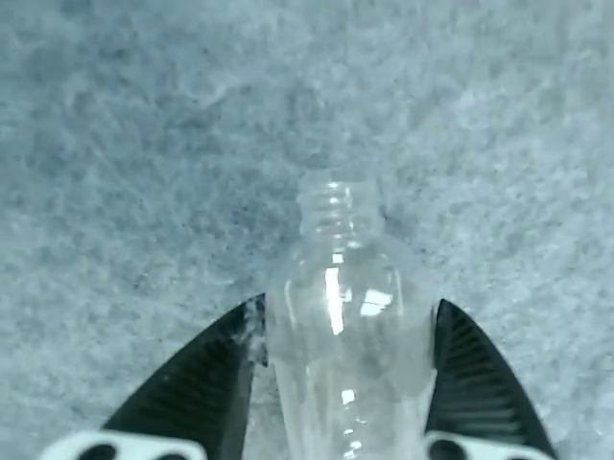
pixel (x=369, y=315) camera depth: 12.0 cm
pixel (x=318, y=82) distance to camera: 10.9 cm
direct distance pixel (x=387, y=17)–pixel (x=266, y=156): 4.5 cm
pixel (x=266, y=156) distance from viewpoint: 11.5 cm
measured depth of pixel (x=387, y=17): 10.4 cm
